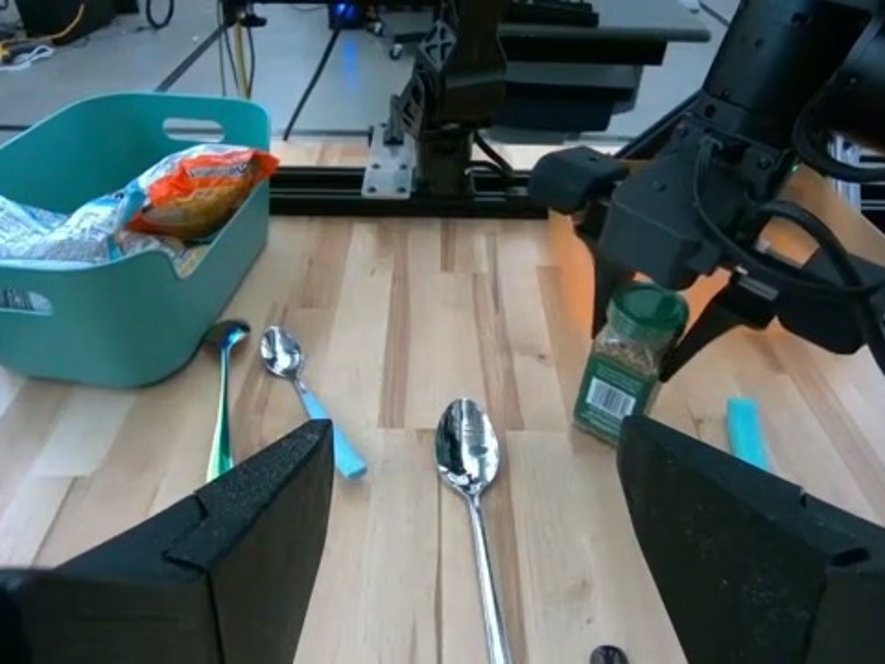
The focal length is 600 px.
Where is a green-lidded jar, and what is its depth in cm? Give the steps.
Pixel: (646, 310)
Edges: (593, 347), (659, 375)
Size in the image = √((659 - 593)² + (375 - 347)²) = 72 px
Actual size ≈ 4.1 cm
Depth = focal length × actual size / size in the image = 600 × 4.1 / 72 = 34.2 cm
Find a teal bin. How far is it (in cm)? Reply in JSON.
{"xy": [126, 323], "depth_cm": 38.2}
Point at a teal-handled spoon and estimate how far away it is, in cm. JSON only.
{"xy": [227, 332], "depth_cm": 46.1}
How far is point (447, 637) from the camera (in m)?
0.304
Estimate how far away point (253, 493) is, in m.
0.075
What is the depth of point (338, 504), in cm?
36.2
